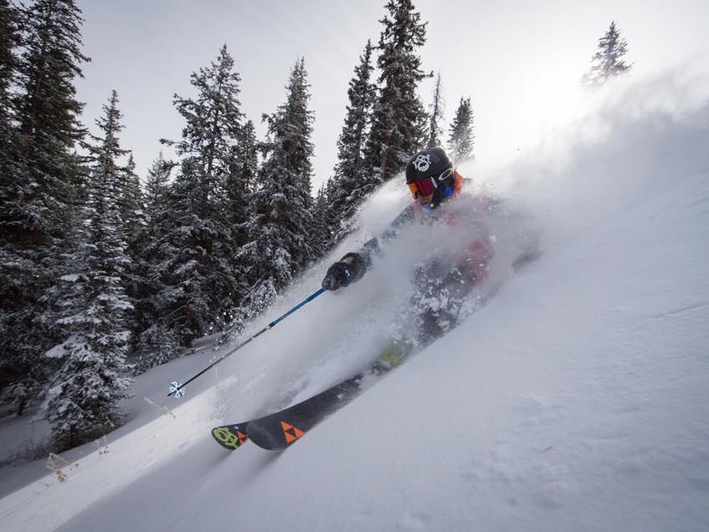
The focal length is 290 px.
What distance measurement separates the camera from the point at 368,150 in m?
15.0

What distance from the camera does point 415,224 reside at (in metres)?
4.83

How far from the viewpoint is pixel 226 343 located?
511 inches

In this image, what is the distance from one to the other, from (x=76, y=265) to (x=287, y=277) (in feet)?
25.9

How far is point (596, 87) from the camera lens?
8.65 metres

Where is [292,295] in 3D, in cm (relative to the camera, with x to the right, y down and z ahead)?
(-259, 122, 1202)

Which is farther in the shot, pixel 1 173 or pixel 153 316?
pixel 153 316

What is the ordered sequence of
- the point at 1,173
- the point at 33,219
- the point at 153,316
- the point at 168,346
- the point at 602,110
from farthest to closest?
the point at 153,316 > the point at 168,346 > the point at 33,219 > the point at 1,173 > the point at 602,110

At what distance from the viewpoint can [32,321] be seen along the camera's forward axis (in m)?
11.8

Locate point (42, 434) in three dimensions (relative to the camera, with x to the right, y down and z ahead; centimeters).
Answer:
(-1252, 676, 1137)

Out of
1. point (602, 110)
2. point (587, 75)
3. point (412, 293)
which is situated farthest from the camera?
point (587, 75)

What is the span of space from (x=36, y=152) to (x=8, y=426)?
481 inches

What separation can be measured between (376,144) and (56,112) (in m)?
15.8

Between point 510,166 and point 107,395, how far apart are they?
14491mm

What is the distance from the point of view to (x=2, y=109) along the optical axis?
31.3 ft

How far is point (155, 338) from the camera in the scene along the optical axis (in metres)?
15.6

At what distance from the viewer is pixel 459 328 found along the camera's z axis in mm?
3181

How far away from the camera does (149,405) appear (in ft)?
35.9

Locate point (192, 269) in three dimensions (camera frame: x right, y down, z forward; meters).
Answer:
(-8.77, 0.20, 15.53)

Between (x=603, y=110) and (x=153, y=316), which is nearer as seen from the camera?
(x=603, y=110)

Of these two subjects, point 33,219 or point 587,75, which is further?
point 587,75

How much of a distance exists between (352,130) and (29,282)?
1657 cm

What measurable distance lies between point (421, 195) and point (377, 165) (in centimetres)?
1086
